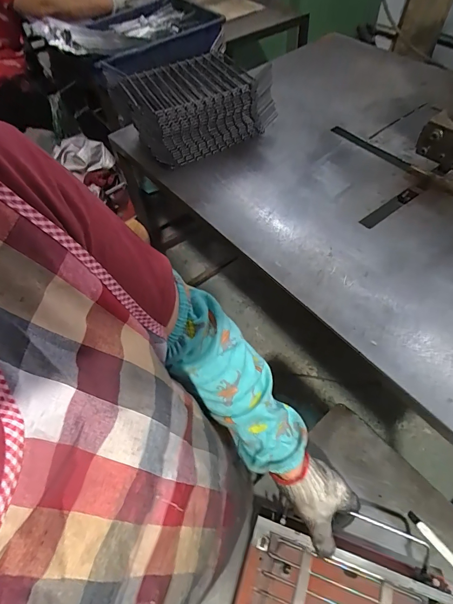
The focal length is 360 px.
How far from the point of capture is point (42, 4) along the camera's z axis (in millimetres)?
1091

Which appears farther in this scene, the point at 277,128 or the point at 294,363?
the point at 294,363

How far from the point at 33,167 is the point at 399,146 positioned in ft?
2.64

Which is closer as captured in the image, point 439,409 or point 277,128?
point 439,409

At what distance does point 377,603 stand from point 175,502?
14.07 inches

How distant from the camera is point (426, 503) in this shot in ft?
1.66

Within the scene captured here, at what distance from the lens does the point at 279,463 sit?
404mm

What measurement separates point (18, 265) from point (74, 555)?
6.11 inches

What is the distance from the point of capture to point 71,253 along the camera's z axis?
207mm

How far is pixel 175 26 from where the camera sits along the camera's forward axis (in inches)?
41.84

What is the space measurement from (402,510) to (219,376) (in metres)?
0.36

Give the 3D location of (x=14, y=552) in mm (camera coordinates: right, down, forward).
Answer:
(-95, 113, 160)

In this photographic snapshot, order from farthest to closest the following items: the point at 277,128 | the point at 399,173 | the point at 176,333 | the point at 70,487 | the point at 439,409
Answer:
1. the point at 277,128
2. the point at 399,173
3. the point at 439,409
4. the point at 176,333
5. the point at 70,487

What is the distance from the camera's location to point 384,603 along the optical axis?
43.4 cm

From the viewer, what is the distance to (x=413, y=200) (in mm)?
687

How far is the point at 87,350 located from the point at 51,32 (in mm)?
1156

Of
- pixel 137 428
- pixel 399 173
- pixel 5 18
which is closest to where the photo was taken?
pixel 137 428

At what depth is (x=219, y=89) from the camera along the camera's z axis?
72.6 centimetres

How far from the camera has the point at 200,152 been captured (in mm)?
777

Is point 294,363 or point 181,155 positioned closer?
point 181,155

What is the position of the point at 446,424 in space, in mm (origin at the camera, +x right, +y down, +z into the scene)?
(272, 152, 442)

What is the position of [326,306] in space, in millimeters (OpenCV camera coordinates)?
(154, 7, 552)

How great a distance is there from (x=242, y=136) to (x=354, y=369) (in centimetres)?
93.9
